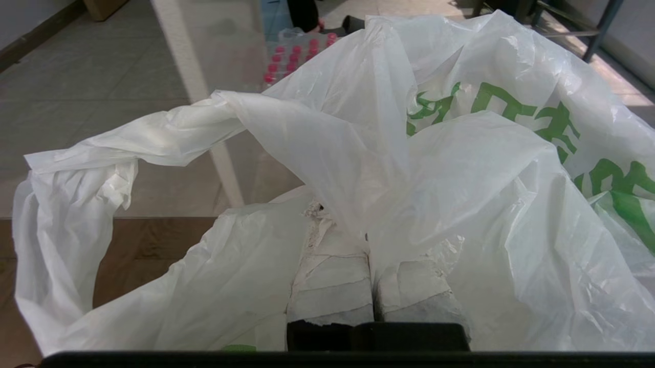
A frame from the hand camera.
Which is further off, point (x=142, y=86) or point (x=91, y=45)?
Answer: point (x=91, y=45)
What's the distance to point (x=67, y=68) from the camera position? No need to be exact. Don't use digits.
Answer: one hundred fifty-six centimetres
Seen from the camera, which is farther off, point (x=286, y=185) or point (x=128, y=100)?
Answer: point (x=128, y=100)
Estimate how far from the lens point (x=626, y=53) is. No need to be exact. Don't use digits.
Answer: one hundred fifty-three centimetres
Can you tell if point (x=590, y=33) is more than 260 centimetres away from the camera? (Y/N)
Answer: N
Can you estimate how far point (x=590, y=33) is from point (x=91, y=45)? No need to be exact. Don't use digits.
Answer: two hundred forty-six centimetres
